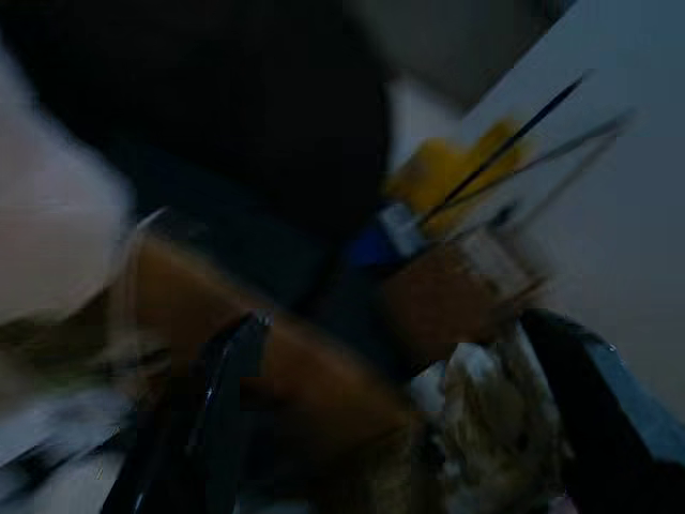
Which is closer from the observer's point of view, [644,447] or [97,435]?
[644,447]

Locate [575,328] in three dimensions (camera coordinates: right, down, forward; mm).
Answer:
(50, 16, 95)

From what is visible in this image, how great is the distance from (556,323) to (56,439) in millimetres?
311

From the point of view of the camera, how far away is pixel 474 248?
3.694 ft

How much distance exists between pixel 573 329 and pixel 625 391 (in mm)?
18

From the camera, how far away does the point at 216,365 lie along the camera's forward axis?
0.09 m

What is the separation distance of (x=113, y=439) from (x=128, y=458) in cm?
27.4

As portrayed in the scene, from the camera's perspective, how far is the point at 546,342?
100 mm

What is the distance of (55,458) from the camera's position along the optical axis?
268mm

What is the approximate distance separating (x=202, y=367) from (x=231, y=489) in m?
0.03

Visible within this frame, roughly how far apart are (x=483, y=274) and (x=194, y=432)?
104.7 cm

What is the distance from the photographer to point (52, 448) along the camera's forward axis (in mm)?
272

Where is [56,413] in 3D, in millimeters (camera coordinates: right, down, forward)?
(-193, 105, 286)

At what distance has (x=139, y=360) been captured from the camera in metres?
0.34

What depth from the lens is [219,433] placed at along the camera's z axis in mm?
80

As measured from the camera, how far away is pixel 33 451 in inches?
10.47

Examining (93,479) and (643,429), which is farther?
(93,479)

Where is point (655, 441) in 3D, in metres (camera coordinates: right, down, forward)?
(0.049, 0.030, 0.070)

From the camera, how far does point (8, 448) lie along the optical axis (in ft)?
0.85

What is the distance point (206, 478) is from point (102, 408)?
284mm
